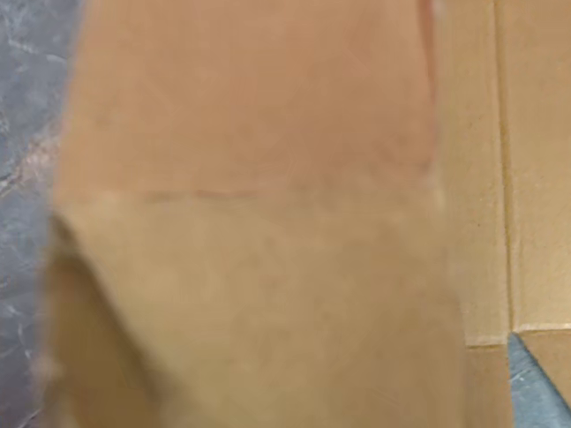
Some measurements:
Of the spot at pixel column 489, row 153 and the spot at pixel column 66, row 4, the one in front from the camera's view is the spot at pixel column 489, row 153.
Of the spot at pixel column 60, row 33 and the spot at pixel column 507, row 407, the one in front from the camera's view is the spot at pixel column 507, row 407.
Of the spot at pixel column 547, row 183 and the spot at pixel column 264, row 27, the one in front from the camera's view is the spot at pixel column 264, row 27.
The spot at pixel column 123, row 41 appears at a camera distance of 7cm.
